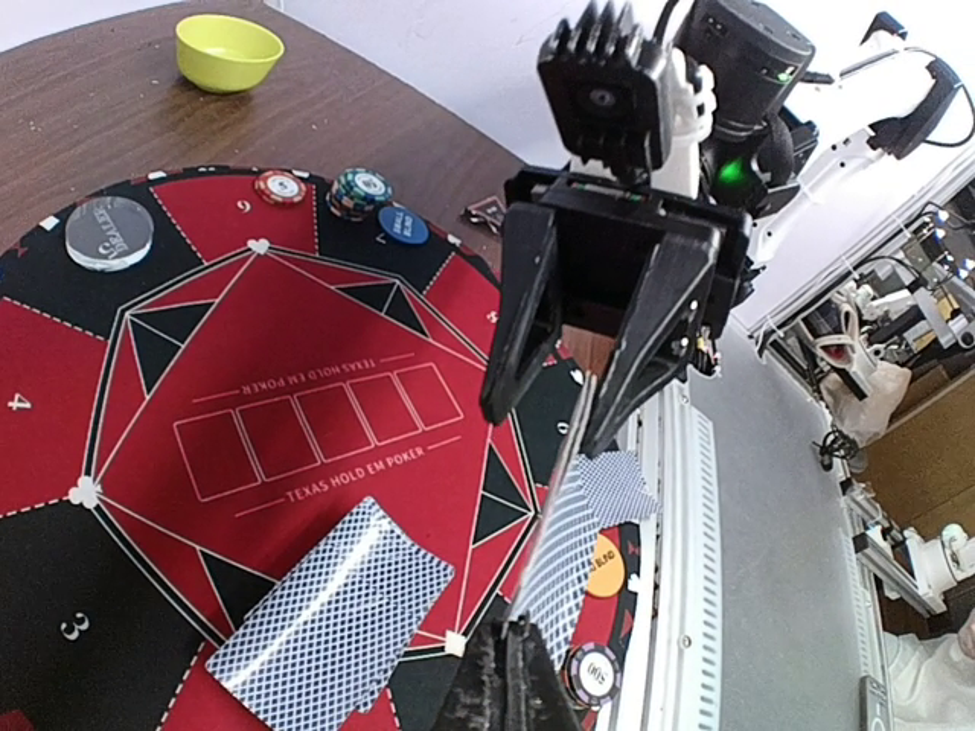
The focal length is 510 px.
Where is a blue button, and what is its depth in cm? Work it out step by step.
Position in the image: (404, 227)
Edge pixels: (379, 213), (427, 237)
Size in pixels = sqrt((427 - 379)**2 + (237 - 213)**2) = 54 px
Physical size ~ 4.7 cm
Depth = focal length * physical size / size in pixels = 510 * 4.7 / 54 = 44.4 cm
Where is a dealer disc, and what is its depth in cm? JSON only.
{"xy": [110, 229], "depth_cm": 25.1}
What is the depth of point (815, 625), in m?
0.464
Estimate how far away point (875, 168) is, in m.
0.604
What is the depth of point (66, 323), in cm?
21.4
